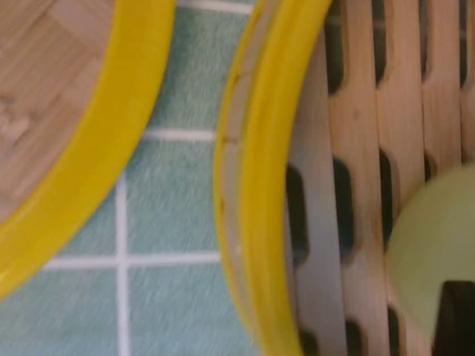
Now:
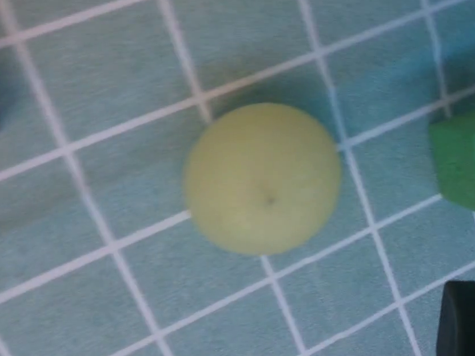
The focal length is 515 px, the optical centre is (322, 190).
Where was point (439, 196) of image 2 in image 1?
out of view
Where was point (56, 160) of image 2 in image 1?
out of view
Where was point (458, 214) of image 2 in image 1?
out of view
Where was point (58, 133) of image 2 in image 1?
out of view
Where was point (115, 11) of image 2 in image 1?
out of view
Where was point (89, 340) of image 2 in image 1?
out of view
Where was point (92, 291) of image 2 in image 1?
out of view
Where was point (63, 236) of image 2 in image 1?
out of view
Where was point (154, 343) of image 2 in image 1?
out of view
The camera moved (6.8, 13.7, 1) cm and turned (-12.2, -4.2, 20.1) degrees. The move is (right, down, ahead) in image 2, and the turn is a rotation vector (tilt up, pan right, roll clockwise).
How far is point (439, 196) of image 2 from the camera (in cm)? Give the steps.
In image 1: out of view, so can't triangulate
Depth by eye ≈ 24.0 cm
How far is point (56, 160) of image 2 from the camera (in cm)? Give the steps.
In image 1: out of view, so can't triangulate
Depth by eye ≈ 18.5 cm
